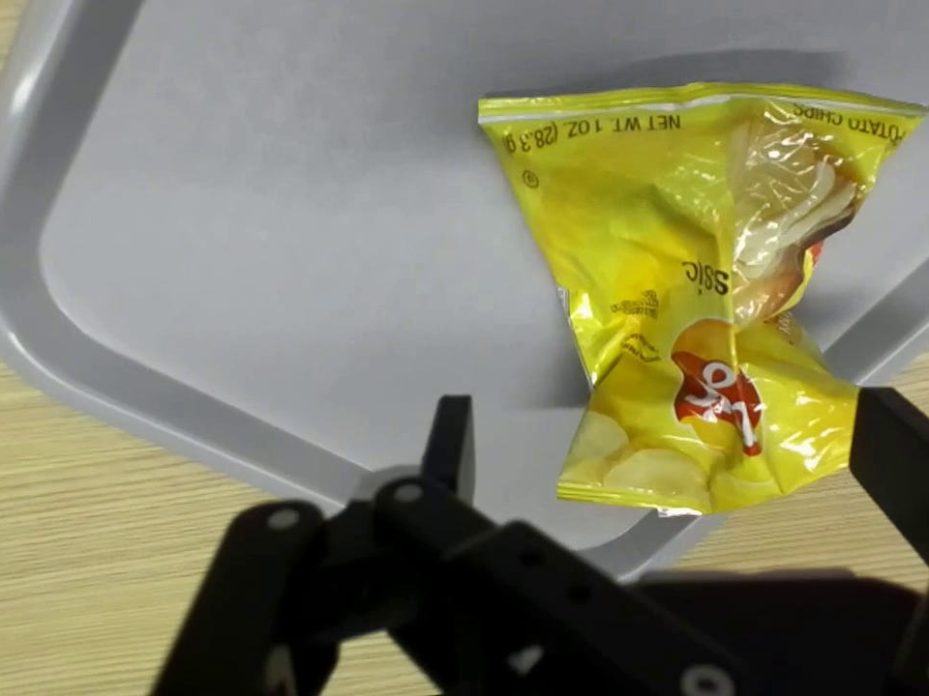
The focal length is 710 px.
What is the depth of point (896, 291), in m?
0.28
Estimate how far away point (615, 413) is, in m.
0.27
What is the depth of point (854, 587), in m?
0.10
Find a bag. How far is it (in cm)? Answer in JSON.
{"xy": [649, 221], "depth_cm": 22.9}
